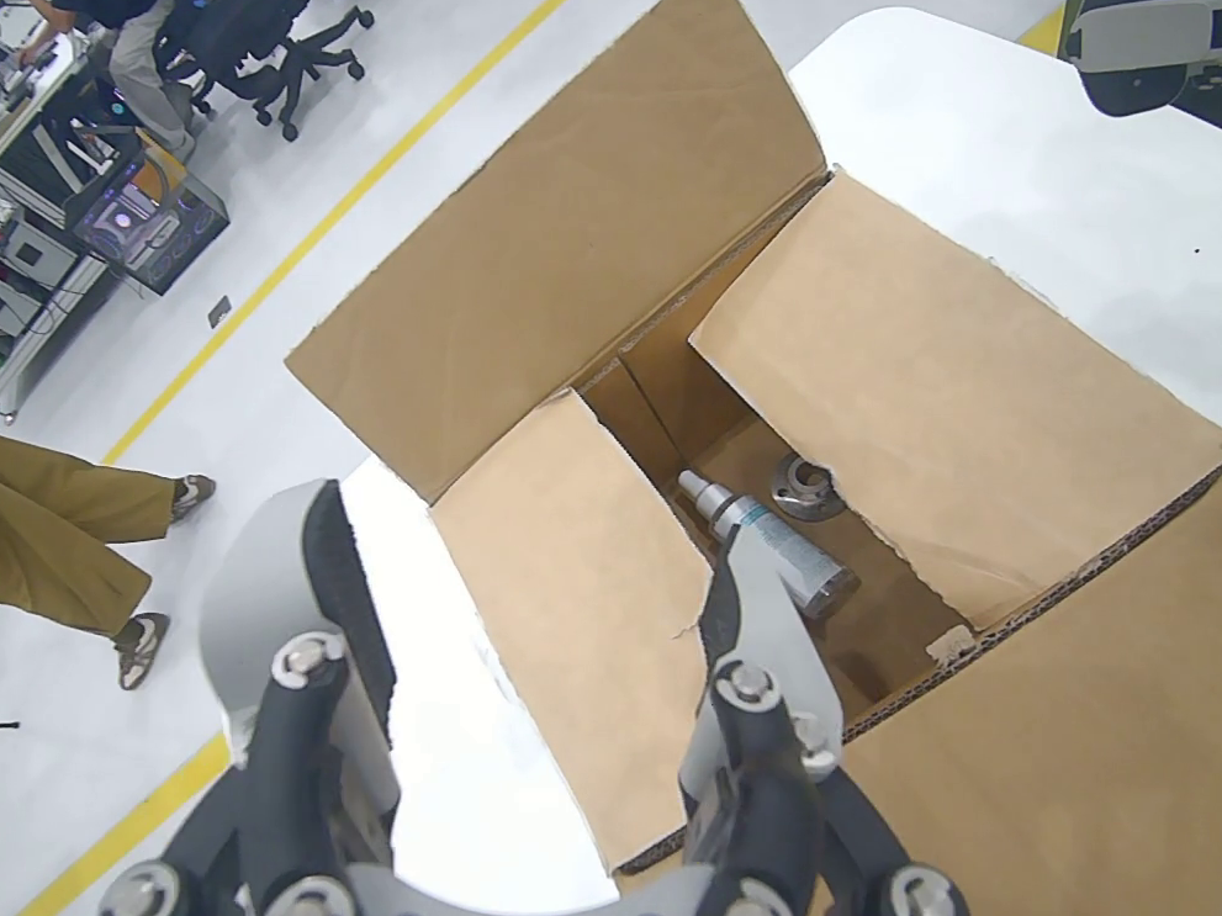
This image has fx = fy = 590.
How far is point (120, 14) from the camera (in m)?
2.49
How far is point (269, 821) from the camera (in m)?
0.07
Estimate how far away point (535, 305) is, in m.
0.34
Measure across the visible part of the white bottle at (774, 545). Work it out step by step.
Physical size: about 14.0 cm
Edges: (688, 469), (839, 603)
Size in the image = sqrt((839 - 688)^2 + (603 - 469)^2) = 202 px
